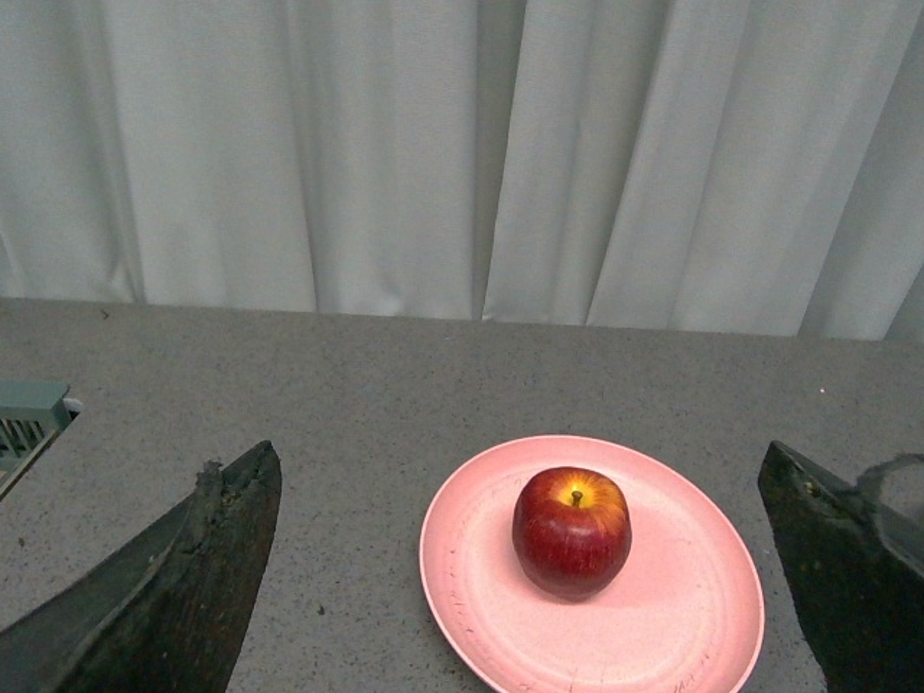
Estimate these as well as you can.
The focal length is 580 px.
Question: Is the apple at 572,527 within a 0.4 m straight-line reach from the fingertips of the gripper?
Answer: yes

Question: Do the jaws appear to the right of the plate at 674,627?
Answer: no

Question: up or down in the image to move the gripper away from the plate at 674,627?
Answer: up

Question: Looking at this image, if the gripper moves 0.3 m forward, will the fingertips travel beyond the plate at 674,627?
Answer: yes

